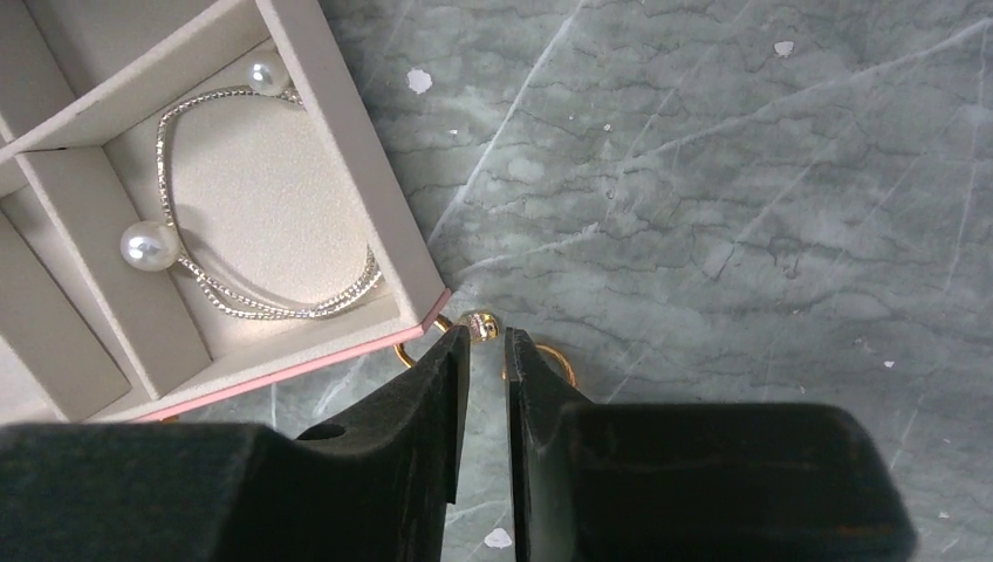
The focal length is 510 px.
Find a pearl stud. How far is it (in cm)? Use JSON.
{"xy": [150, 240], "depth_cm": 15.0}
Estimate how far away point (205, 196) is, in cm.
15.7
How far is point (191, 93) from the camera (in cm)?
14.8
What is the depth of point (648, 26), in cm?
13.3
